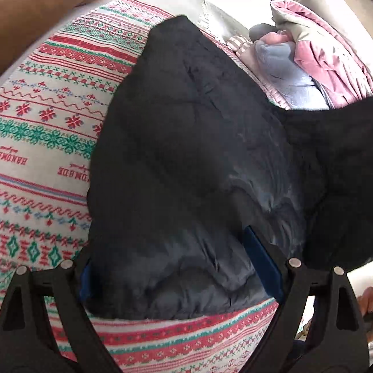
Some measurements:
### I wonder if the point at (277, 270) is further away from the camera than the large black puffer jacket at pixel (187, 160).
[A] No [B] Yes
A

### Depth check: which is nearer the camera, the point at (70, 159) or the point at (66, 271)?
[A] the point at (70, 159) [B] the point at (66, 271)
B

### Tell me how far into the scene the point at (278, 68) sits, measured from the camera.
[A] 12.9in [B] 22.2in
A

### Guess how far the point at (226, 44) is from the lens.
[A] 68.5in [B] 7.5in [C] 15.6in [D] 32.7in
C

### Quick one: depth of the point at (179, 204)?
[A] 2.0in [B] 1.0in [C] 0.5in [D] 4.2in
D

